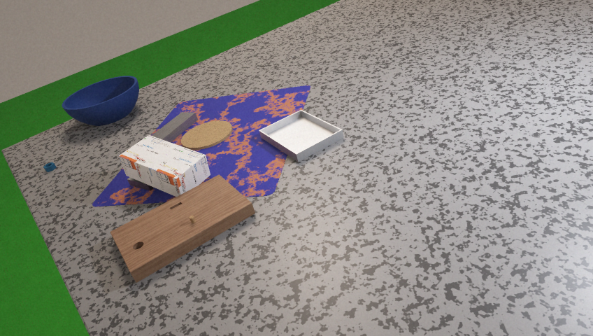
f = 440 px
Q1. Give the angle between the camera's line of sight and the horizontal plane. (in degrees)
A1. 32 deg

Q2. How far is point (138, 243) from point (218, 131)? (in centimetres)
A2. 27.0 cm

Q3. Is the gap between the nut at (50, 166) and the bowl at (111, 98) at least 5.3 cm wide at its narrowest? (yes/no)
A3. Yes

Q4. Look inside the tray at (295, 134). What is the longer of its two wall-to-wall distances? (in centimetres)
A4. 10.4 cm

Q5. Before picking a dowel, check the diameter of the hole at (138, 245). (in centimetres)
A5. 1.2 cm

